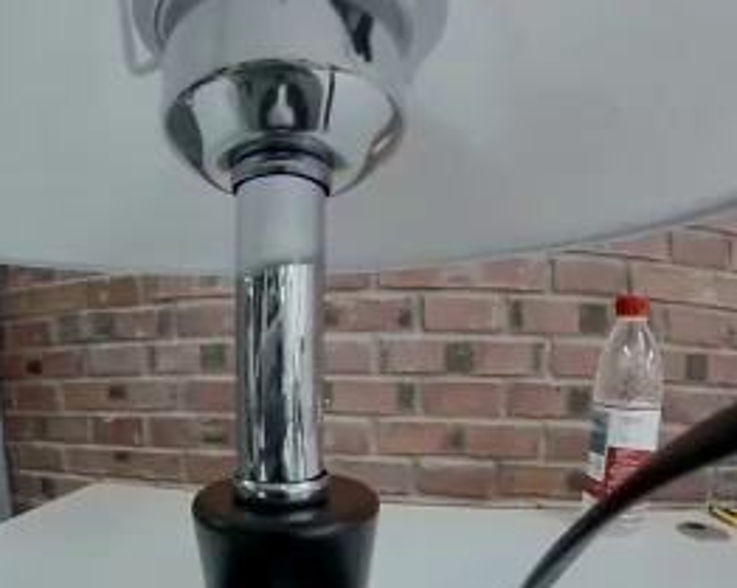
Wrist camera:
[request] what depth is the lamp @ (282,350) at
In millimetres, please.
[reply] 78
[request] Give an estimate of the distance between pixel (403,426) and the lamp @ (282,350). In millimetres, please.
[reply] 529
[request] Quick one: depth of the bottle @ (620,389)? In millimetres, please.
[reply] 372
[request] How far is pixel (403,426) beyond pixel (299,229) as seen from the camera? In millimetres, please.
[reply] 490
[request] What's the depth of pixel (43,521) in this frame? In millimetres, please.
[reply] 304
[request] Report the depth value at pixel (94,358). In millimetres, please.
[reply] 608
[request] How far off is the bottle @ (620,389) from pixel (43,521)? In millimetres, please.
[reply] 580
